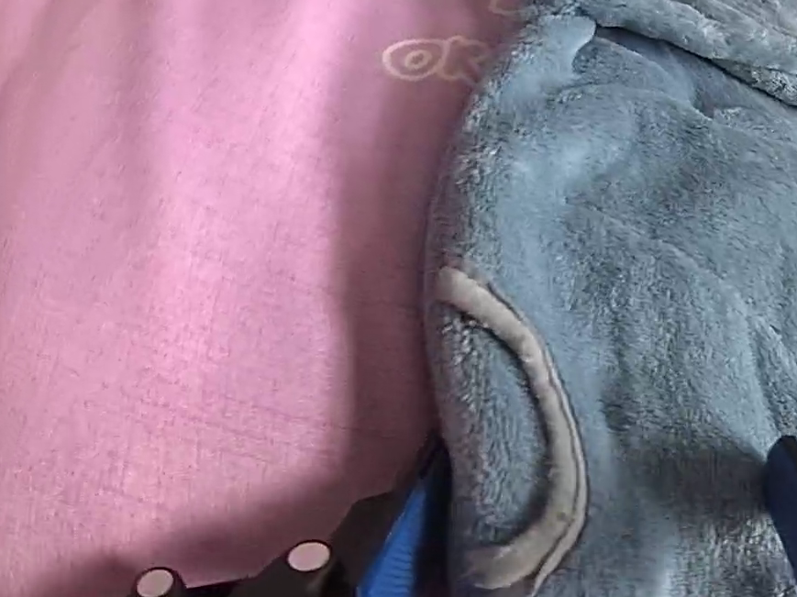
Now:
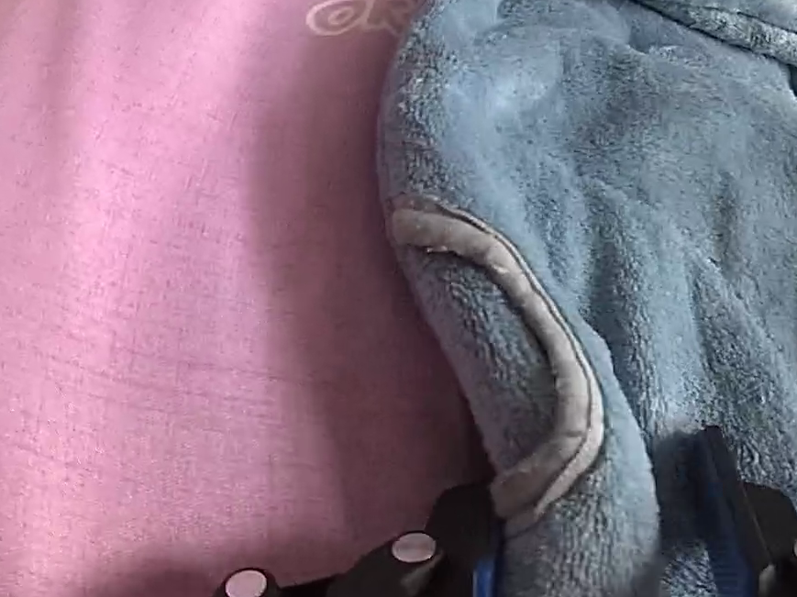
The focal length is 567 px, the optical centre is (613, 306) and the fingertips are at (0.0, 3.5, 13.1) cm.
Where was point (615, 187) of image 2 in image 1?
[687, 254]
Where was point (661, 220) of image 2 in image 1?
[727, 290]
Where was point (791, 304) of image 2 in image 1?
out of view
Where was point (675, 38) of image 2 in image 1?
[737, 97]
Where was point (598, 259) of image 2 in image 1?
[669, 323]
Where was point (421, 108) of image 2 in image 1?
[492, 183]
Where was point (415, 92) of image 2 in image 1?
[488, 163]
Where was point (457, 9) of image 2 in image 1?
[531, 71]
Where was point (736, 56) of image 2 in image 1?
[793, 118]
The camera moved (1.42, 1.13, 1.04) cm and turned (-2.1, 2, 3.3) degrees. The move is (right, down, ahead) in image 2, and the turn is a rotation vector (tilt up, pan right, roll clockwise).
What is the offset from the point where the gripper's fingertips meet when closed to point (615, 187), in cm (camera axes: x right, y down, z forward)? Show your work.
Match in image 1: (687, 254)
Lens distortion: small
With the camera's turn undone = (687, 254) rotated by (2.1, -2, -3.3) degrees = (664, 230)
Parallax in x = 664 - 615 = 49 px
Pixels from centre = 664 - 613 = 51 px
Depth = (focal length * move right - pixels from centre * move ahead) / parallax = (567 * 1.42 - 51 * 1.04) / 49 = (805.14 - 53.04) / 49 = 752.1 / 49 = 15.3 cm
Right of the camera = (x - centre x) * depth / focal length = (615 - 613) * 15.3 / 567 = 0.1 cm
Down from the camera = (y - centre y) * depth / focal length = (187 - 306) * 15.3 / 567 = -3.2 cm
Offset = (right, down, depth) - fingertips = (0.1, -3.2, 15.3) - (0.0, 3.5, 13.1) = (0.1, -6.7, 2.2) cm
Would closing now pinch that exact spot? no
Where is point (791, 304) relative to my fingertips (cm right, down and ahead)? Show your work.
Match in image 1: out of view, so can't triangulate
Depth by eye ~ 15.1 cm
Right of the camera ~ 4.9 cm
Down from the camera ~ 0.0 cm
Offset = (right, down, depth) - fingertips = (4.9, 0.0, 15.1) - (0.0, 3.5, 13.1) = (4.9, -3.5, 2.0) cm
Would closing now pinch that exact spot? no
